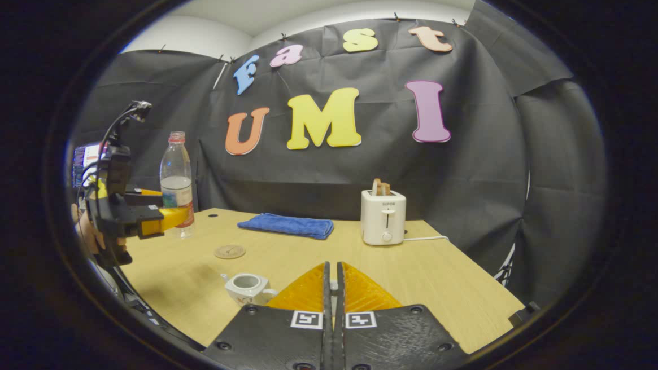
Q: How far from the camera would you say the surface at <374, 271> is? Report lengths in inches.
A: 14.1 inches
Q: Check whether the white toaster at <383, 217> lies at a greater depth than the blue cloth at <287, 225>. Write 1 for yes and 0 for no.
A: 0
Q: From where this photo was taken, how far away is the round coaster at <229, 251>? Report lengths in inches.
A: 16.9 inches
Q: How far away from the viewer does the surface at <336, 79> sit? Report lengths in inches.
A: 29.7 inches
